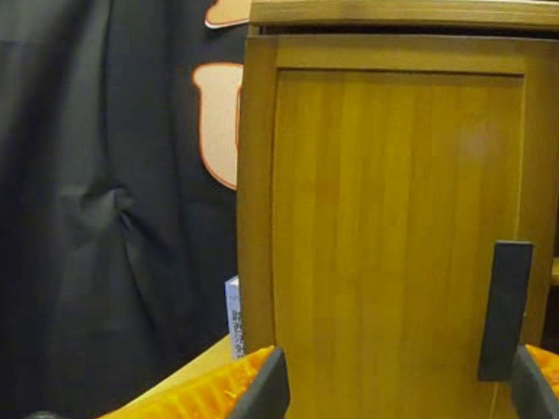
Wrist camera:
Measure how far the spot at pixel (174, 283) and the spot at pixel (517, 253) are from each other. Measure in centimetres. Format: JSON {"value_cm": 103.8}
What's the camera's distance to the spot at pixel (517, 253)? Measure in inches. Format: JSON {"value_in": 12.1}
